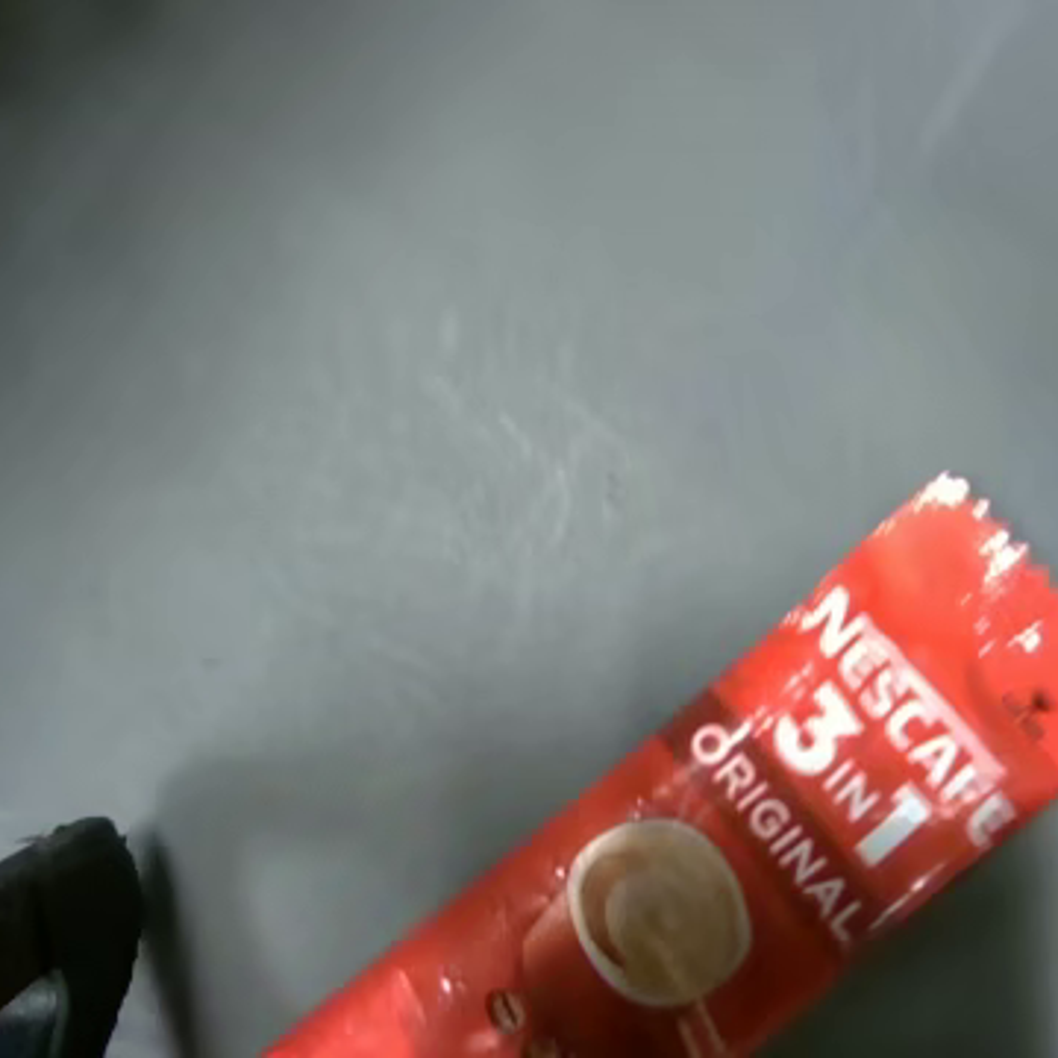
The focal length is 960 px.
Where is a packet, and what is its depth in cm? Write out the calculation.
Position in the image: (936, 700)
Endpoints: (621, 763), (818, 993)
Size in pixels = √((818 - 621)² + (993 - 763)²) = 303 px
Physical size ≈ 2.9 cm
Depth = focal length · physical size / size in pixels = 960 · 2.9 / 303 = 9.2 cm
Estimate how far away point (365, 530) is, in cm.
10.5
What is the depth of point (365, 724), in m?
0.10
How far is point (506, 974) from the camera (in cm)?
9.3
